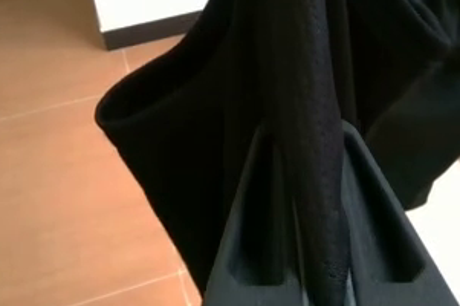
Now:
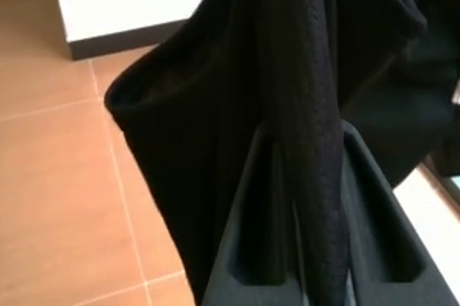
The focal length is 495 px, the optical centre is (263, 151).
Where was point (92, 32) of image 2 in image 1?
[125, 22]
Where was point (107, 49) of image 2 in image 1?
[140, 39]
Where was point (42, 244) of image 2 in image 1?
[79, 232]
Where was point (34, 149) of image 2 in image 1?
[70, 139]
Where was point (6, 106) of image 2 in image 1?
[43, 97]
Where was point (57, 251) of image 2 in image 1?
[94, 240]
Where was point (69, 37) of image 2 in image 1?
[103, 27]
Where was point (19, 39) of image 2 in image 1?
[54, 30]
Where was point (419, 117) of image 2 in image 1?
out of view
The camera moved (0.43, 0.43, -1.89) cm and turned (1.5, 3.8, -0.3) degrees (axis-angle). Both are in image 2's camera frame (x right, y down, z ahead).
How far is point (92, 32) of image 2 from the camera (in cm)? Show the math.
Same point in image 1: (125, 22)
Lens distortion: small
Without the rotation = (125, 22) rotated by (-1.5, -3.8, 0.3) degrees = (91, 32)
Disparity in x = 91 - 92 = -1 px, too small to triangulate
Depth ≈ 191.9 cm
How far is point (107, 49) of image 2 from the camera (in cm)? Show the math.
Same point in image 1: (140, 39)
Lens distortion: small
Without the rotation = (140, 39) rotated by (-1.5, -3.8, 0.3) degrees = (106, 50)
Disparity in x = 106 - 107 = -1 px, too small to triangulate
Depth ≈ 196.6 cm
